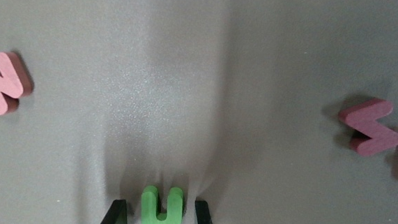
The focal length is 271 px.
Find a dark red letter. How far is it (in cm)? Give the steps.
Location: (369, 127)
Opposite edges: (362, 102), (378, 152)
Apparent size = √((378 - 362)² + (152 - 102)²) = 52 px
Physical size ≈ 2.6 cm
Distance from the camera = focal length × physical size / apparent size = 271 × 2.6 / 52 = 13.6 cm
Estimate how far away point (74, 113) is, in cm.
15.1
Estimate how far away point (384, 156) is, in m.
0.14
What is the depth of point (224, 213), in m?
0.15
